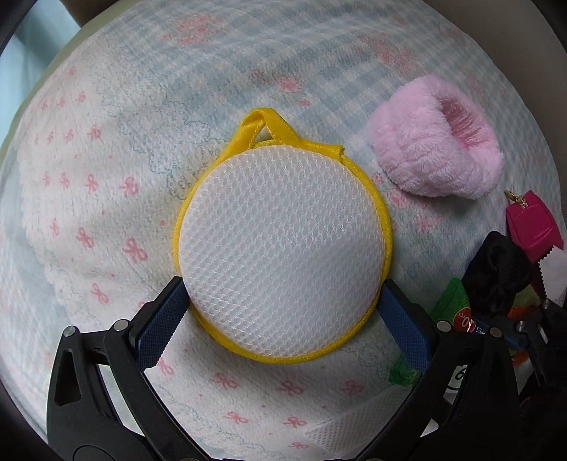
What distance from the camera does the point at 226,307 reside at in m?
0.09

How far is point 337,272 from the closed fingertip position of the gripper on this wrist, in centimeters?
4.7

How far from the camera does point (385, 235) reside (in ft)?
0.32

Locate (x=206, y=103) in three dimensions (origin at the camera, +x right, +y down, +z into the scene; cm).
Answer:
(-4.0, -5.9, 9.8)

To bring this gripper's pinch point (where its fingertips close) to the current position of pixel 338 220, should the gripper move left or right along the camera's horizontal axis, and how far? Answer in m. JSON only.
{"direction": "right", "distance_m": 0.024}

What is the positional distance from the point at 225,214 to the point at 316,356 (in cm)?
7.9

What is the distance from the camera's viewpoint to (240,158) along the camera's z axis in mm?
93

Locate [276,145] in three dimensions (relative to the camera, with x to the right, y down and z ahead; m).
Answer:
(-0.003, -0.033, 0.096)

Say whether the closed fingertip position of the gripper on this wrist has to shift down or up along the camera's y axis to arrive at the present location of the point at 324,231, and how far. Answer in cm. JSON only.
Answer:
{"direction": "up", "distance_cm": 2.9}

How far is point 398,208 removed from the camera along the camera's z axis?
0.10 meters

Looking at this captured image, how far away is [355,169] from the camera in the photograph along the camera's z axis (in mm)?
101

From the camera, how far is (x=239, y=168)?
0.09 meters

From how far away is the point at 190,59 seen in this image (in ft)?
0.33

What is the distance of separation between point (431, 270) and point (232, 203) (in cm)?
11.2

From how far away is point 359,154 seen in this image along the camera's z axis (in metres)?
0.11

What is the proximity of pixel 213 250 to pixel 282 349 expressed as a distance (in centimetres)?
5.5

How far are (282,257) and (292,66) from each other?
0.357 ft

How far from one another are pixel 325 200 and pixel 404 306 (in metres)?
0.06

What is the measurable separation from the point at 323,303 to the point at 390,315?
0.108 feet

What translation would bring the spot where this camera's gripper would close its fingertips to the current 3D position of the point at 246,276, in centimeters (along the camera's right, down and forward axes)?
(-1.5, -1.1, -4.3)

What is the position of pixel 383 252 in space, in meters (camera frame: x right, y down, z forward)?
(0.048, 0.017, 0.097)

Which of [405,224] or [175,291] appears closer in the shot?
[175,291]

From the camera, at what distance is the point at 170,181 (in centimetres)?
9.2
